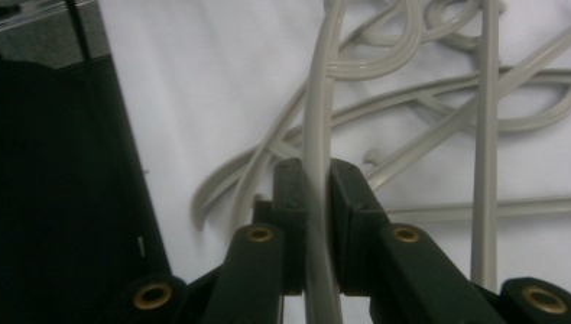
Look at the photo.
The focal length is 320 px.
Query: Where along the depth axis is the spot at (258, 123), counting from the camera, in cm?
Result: Maybe 22.4 centimeters.
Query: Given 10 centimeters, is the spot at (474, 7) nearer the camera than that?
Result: no
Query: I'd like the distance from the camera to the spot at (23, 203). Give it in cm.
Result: Roughly 23.2 centimeters from the viewpoint.
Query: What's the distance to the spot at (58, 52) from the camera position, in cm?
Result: Its depth is about 100.6 centimeters.
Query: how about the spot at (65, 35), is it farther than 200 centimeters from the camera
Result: no
